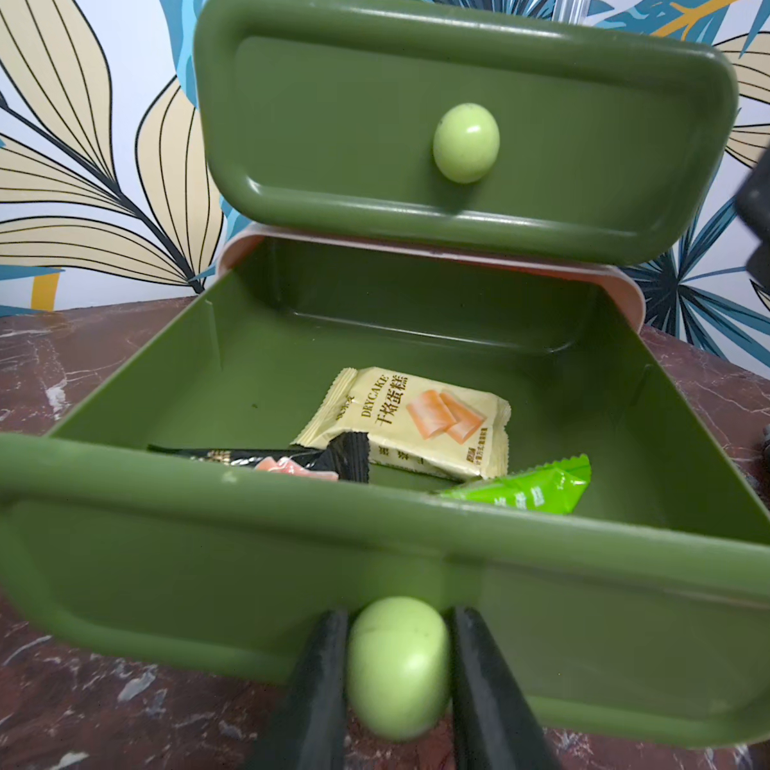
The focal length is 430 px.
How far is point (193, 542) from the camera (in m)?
0.087
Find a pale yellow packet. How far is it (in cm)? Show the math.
Pixel: (434, 426)
Edge pixels: (322, 403), (507, 445)
Size in the image = √((507 − 322)² + (445 − 403)²) = 190 px
Actual size ≈ 8.4 cm
Distance = focal length × actual size / size in the image = 430 × 8.4 / 190 = 19.0 cm
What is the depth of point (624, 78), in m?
0.153
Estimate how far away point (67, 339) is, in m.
0.391
